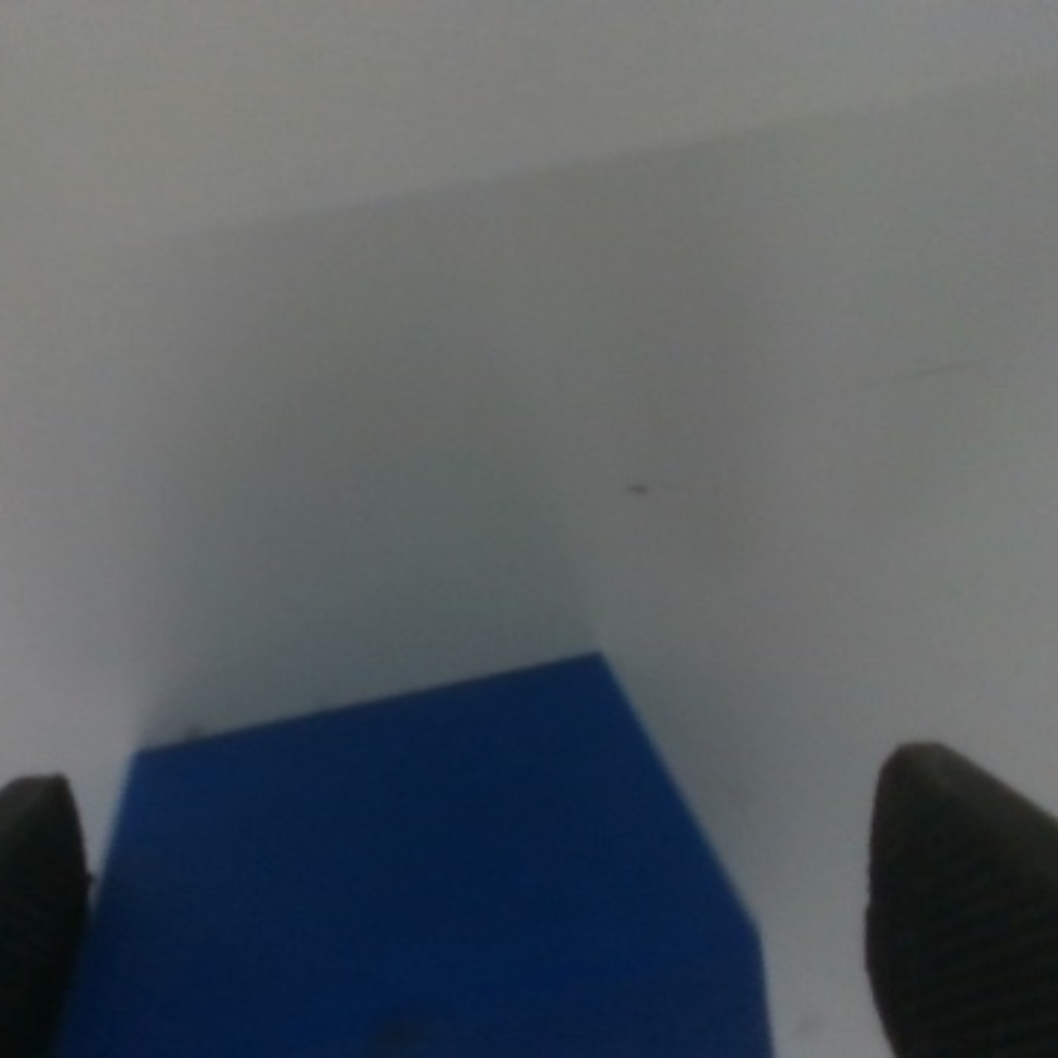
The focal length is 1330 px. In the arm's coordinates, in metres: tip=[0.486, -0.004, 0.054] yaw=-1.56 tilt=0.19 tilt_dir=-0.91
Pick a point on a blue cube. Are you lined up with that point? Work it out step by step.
Blue cube: at (401, 865)
Where the gripper would land: (491, 874)
Gap right in the picture ≈ -0.008 m
Gap up in the picture ≈ 0.001 m
Picture right, in the arm's axes = (cos(yaw), sin(yaw)) = (cos(-1.56), sin(-1.56)) = (0.011, -1.000)
Picture up, in the arm's axes = (-sin(yaw), cos(yaw)) = (1.000, 0.011)
Move = gap right × picture right + gap up × picture up = -0.008 × (0.011, -1.000) + 0.001 × (1.000, 0.011) = (0.001, 0.008) m
Target = tip + move = (0.486, -0.004) + (0.001, 0.008) = (0.487, 0.004) m
Length of the move = √(0.001² + 0.008²) = 0.008 m
Lined up (within 0.02 m)? 0.008 < 0.02, so yes
